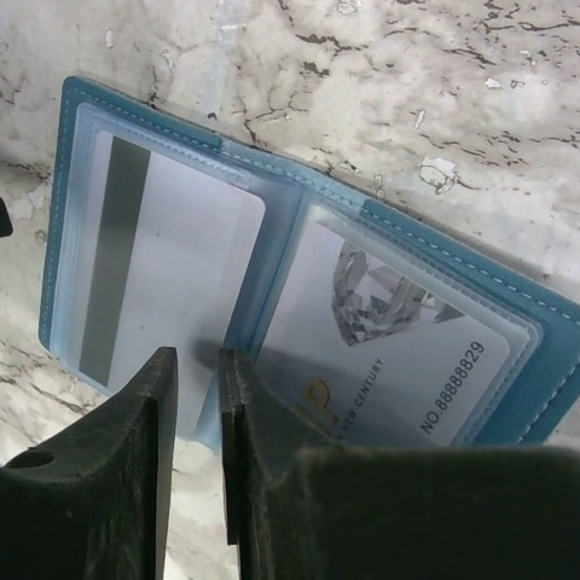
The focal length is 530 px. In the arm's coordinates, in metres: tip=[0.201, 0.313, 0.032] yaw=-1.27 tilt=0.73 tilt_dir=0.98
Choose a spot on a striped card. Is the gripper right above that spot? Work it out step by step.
Striped card: at (173, 260)
Going straight down, the gripper lands at: (210, 350)
Gap right in the picture ≈ -0.011 m
Gap up in the picture ≈ 0.026 m
Picture right, in the arm's axes = (cos(yaw), sin(yaw)) = (cos(-1.27), sin(-1.27)) = (0.296, -0.955)
Picture up, in the arm's axes = (-sin(yaw), cos(yaw)) = (0.955, 0.296)
Move = gap right * picture right + gap up * picture up = -0.011 * (0.296, -0.955) + 0.026 * (0.955, 0.296) = (0.022, 0.018) m
New position = tip + move = (0.201, 0.313) + (0.022, 0.018) = (0.223, 0.331) m
Distance to move = sqrt(0.022^2 + 0.018^2) = 0.028 m
Lined up (within 0.02 m)? 0.028 >= 0.02, so no
